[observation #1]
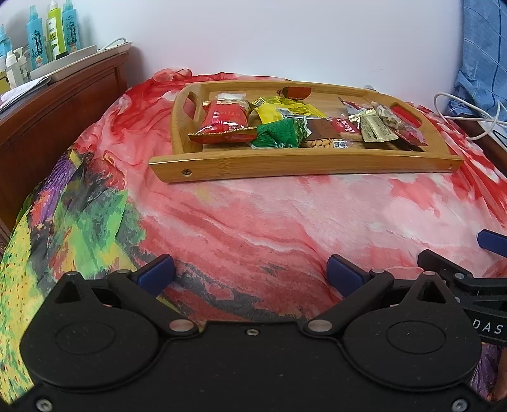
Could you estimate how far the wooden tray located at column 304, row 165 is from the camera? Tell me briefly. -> About 20.5 cm.
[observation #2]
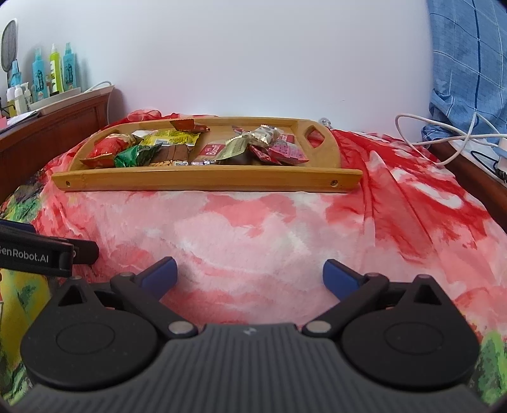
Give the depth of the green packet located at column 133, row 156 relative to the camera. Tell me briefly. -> Looks like 25.0 cm.
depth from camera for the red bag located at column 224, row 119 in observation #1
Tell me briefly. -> Estimated at 21.6 cm.
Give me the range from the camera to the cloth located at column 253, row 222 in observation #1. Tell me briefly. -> That's 17.5 cm.
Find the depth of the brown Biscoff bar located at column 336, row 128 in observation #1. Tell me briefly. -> I'd estimate 26.4 cm.
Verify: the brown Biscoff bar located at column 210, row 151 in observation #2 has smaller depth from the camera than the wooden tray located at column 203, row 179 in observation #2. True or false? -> false
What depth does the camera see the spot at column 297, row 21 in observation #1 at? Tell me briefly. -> The camera is 45.2 cm from the spot at column 297, row 21 in observation #1.
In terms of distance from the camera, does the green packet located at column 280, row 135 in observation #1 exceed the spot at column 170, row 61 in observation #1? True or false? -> false
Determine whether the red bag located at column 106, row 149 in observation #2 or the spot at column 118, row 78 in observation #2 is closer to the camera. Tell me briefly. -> That's the red bag located at column 106, row 149 in observation #2.
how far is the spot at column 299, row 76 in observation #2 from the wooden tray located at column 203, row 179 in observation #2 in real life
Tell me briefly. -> I get 46.8 cm.
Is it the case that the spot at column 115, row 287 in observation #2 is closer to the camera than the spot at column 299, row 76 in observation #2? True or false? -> true
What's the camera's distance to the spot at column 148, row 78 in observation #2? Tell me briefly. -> About 60.2 cm from the camera.
